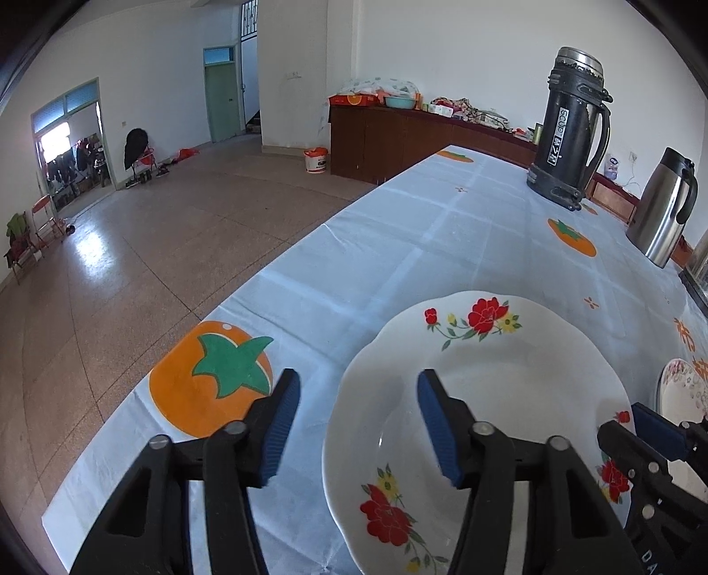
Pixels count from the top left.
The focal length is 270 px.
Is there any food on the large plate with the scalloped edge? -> No, the large plate is empty.
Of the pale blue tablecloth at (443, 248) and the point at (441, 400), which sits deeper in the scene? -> pale blue tablecloth at (443, 248)
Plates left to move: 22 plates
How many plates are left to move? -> There are 22 plates left to move.
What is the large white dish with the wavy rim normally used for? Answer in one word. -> Serving
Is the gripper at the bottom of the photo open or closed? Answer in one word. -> Open
